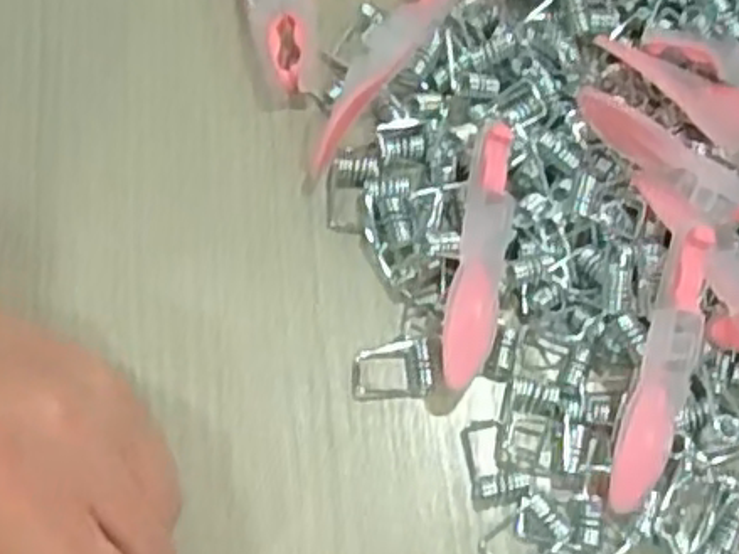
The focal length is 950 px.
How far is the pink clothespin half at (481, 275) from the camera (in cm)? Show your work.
Opposite edges: (506, 124), (457, 396)
True span ≈ 7.7 cm
Span in pixels = √((506 − 457)² + (396 − 124)²) = 276 px
Depth = focal length × true span ÷ span in pixels = 950 × 7.7 ÷ 276 = 26.5 cm
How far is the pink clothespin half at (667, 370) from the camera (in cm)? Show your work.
Opposite edges: (706, 227), (623, 515)
True span ≈ 8.0 cm
Span in pixels = √((706 − 623)² + (515 − 227)²) = 300 px
Depth = focal length × true span ÷ span in pixels = 950 × 8.0 ÷ 300 = 25.3 cm
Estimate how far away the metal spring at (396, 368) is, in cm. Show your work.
Opposite edges: (351, 369), (433, 369)
True span ≈ 2.3 cm
Span in pixels = 433 − 351 = 82 px
Depth = focal length × true span ÷ span in pixels = 950 × 2.3 ÷ 82 = 26.6 cm
